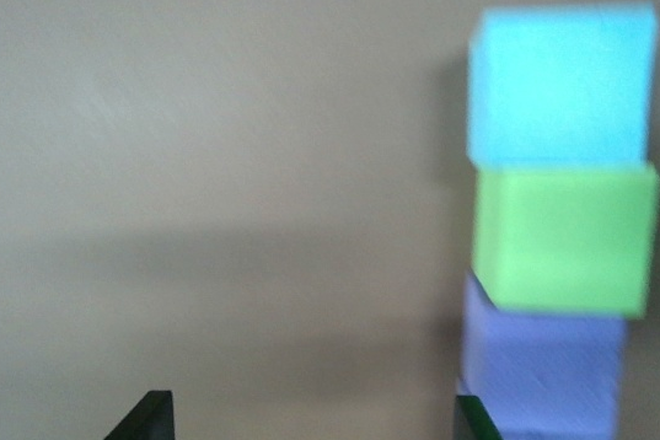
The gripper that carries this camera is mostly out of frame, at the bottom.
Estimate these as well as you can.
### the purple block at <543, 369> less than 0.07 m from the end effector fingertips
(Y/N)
N

